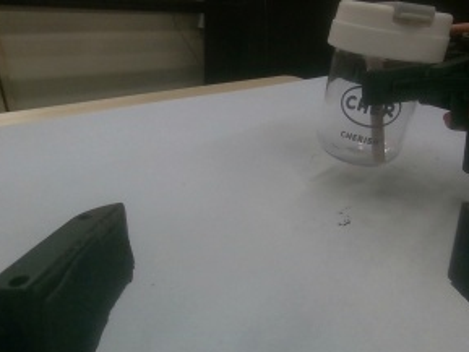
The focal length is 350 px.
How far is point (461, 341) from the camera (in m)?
0.181
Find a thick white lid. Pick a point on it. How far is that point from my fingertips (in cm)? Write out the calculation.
Where the fingertips would meet: pixel (286, 215), depth ≈ 11.2 cm
Thick white lid: pixel (391, 30), depth ≈ 22.8 cm
Ahead = object depth - fingertip depth = 22.8 - 11.2 = 11.6 cm
Right of the fingertips ≈ 8.0 cm
Down from the fingertips ≈ -11.4 cm
Total distance = sqrt(ahead^2 + right^2 + down^2) = sqrt(11.6^2 + 8.0^2 + (-11.4)^2) = 18.1 cm
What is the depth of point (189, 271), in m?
0.203
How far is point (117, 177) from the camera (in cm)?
28.5
